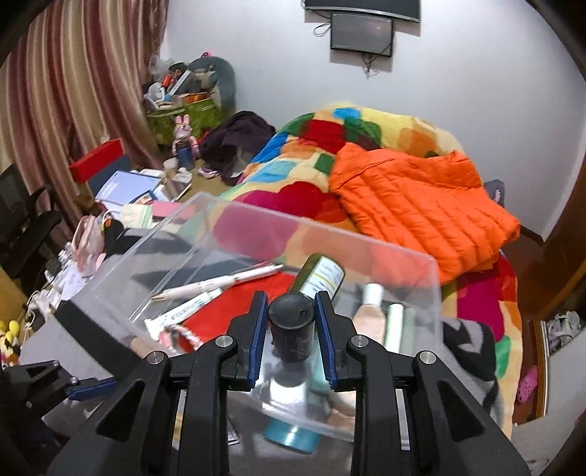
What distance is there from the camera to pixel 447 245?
33.7 cm

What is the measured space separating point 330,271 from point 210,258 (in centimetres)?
15.1

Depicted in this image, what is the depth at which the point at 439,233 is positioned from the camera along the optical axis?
0.353m

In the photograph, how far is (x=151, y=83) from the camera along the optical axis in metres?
1.329

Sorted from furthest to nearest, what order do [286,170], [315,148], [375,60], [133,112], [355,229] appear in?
[133,112] > [375,60] > [315,148] > [286,170] > [355,229]

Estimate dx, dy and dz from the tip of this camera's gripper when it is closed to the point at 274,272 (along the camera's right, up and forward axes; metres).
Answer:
(-0.016, 0.005, 0.116)

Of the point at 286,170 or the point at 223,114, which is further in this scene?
the point at 223,114

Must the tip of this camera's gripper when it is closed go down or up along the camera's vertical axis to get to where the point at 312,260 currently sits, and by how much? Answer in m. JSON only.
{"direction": "up", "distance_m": 0.021}

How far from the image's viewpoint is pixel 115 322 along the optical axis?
183 mm

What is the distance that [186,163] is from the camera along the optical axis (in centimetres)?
97.9

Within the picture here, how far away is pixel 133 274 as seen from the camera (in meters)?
0.170

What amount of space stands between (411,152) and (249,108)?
1.438 metres

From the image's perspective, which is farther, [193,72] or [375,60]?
[193,72]

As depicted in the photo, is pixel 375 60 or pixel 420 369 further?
pixel 375 60

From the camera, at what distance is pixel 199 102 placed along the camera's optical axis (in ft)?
4.317

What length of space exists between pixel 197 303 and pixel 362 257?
0.162 m

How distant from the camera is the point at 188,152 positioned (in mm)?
966

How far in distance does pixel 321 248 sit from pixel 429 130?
0.721 m

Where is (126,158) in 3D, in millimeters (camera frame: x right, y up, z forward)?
(-792, 419, 850)

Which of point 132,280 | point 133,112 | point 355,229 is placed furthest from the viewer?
point 133,112

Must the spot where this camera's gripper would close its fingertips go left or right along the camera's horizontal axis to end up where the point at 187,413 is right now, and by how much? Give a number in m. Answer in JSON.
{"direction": "left", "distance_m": 0.029}

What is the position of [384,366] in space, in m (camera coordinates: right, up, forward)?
(0.032, -0.041, 0.062)

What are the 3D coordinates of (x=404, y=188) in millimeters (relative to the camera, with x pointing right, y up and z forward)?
(246, 116, 423)

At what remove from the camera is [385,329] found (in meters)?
0.190

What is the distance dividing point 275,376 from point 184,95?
5.809 feet

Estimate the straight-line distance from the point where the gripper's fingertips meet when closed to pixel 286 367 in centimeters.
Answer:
8.0

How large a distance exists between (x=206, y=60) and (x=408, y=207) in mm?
1865
